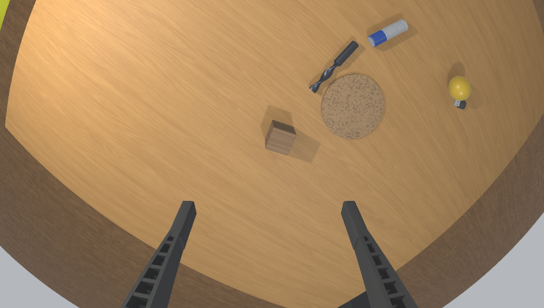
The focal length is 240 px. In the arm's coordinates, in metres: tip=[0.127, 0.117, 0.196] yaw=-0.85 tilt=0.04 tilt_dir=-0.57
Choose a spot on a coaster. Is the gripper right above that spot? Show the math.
Coaster: at (352, 106)
Going straight down, the gripper lands at: (263, 111)
Offset right in the picture: about 0.134 m
Offset up in the picture: about 0.011 m
Picture right, in the arm's axes = (cos(yaw), sin(yaw)) = (cos(-0.85), sin(-0.85)) = (0.660, -0.751)
Picture up, in the arm's axes = (-sin(yaw), cos(yaw)) = (0.751, 0.660)
Move = offset right * picture right + offset up * picture up = 0.134 * (0.660, -0.751) + 0.011 * (0.751, 0.660) = (0.097, -0.093) m
Goal = tip + move = (0.127, 0.117) + (0.097, -0.093) = (0.224, 0.024) m
Length of the move = sqrt(0.097^2 + (-0.093)^2) = 0.134 m
Lined up (within 0.02 m)? 0.134 >= 0.02, so no
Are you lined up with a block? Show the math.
Block: at (280, 137)
Going straight down, the gripper lands at: (263, 111)
Offset right in the picture: about 0.022 m
Offset up in the picture: about -0.028 m
Picture right, in the arm's axes = (cos(yaw), sin(yaw)) = (cos(-0.85), sin(-0.85)) = (0.660, -0.751)
Picture up, in the arm's axes = (-sin(yaw), cos(yaw)) = (0.751, 0.660)
Move = offset right * picture right + offset up * picture up = 0.022 * (0.660, -0.751) + (-0.028) * (0.751, 0.660) = (-0.007, -0.035) m
Goal = tip + move = (0.127, 0.117) + (-0.007, -0.035) = (0.120, 0.082) m
Length of the move = sqrt((-0.007)^2 + (-0.035)^2) = 0.036 m
Lined up (within 0.02 m)? 0.036 >= 0.02, so no
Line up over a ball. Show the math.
Ball: at (459, 88)
Going straight down, the gripper lands at: (263, 111)
Offset right in the picture: about 0.319 m
Offset up in the picture: about 0.065 m
Picture right, in the arm's axes = (cos(yaw), sin(yaw)) = (cos(-0.85), sin(-0.85)) = (0.660, -0.751)
Picture up, in the arm's axes = (-sin(yaw), cos(yaw)) = (0.751, 0.660)
Move = offset right * picture right + offset up * picture up = 0.319 * (0.660, -0.751) + 0.065 * (0.751, 0.660) = (0.259, -0.197) m
Goal = tip + move = (0.127, 0.117) + (0.259, -0.197) = (0.386, -0.080) m
Length of the move = sqrt(0.259^2 + (-0.197)^2) = 0.325 m
Lined up already (within 0.02 m)? 0.325 >= 0.02, so no
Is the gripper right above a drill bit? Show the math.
Drill bit: at (336, 63)
Going straight down, the gripper lands at: (263, 111)
Offset right in the picture: about 0.101 m
Offset up in the picture: about 0.075 m
Picture right, in the arm's axes = (cos(yaw), sin(yaw)) = (cos(-0.85), sin(-0.85)) = (0.660, -0.751)
Picture up, in the arm's axes = (-sin(yaw), cos(yaw)) = (0.751, 0.660)
Move = offset right * picture right + offset up * picture up = 0.101 * (0.660, -0.751) + 0.075 * (0.751, 0.660) = (0.123, -0.026) m
Goal = tip + move = (0.127, 0.117) + (0.123, -0.026) = (0.250, 0.091) m
Length of the move = sqrt(0.123^2 + (-0.026)^2) = 0.126 m
Lined up (within 0.02 m)? 0.126 >= 0.02, so no
